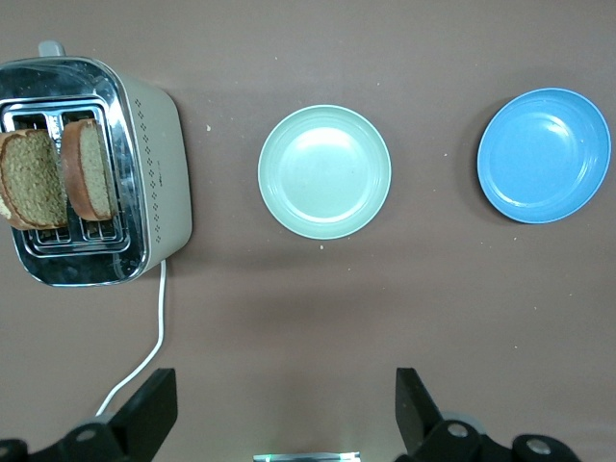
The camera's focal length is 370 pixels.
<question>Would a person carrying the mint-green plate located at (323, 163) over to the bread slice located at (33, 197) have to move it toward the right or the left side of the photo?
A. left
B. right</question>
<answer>A. left</answer>
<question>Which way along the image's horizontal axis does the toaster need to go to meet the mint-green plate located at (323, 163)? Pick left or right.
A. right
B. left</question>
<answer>A. right</answer>
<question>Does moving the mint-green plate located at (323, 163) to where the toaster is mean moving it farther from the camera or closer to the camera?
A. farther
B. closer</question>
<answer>B. closer</answer>
